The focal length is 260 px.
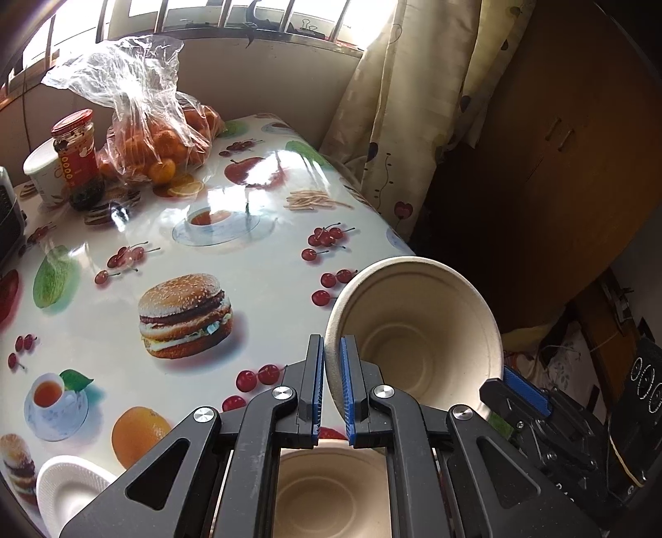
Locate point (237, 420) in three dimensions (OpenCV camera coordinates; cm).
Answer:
(-3.0, 4.7, 7.0)

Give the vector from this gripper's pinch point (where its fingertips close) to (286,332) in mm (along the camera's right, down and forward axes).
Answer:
(-39, 16, 102)

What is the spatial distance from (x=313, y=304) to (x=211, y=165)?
0.28 metres

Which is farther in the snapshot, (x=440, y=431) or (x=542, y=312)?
(x=542, y=312)

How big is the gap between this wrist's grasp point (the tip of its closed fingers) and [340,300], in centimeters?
2.4

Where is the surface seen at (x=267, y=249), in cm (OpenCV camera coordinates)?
(-7.0, -3.1, 28.1)

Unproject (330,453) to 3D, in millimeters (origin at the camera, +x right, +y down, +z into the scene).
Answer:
(1, 117, 140)

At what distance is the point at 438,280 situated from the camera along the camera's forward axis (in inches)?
6.51

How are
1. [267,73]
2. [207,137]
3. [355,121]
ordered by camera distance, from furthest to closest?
1. [355,121]
2. [267,73]
3. [207,137]

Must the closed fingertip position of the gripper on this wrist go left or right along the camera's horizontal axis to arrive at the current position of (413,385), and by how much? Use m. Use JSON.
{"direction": "right", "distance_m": 0.064}

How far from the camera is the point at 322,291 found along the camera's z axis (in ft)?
0.89

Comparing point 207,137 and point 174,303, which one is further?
point 207,137

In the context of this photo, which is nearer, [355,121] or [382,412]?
[382,412]

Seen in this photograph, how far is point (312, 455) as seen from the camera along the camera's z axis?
0.14 metres

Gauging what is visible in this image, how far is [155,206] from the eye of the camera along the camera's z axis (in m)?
0.27

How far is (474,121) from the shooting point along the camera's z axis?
65.6 cm

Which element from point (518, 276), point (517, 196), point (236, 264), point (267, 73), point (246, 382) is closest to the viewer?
point (246, 382)

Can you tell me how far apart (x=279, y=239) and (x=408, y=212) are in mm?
351

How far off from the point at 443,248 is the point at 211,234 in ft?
2.83

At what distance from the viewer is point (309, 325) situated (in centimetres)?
24.3

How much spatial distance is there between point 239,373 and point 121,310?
135 millimetres

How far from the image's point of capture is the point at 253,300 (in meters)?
0.24

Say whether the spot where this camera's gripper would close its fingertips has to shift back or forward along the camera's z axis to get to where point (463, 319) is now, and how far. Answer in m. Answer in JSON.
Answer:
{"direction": "forward", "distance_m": 0.038}

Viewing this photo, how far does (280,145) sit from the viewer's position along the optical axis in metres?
0.41

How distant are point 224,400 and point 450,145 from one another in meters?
0.94

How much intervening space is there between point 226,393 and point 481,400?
19.2 centimetres

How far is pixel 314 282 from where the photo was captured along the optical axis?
274 millimetres
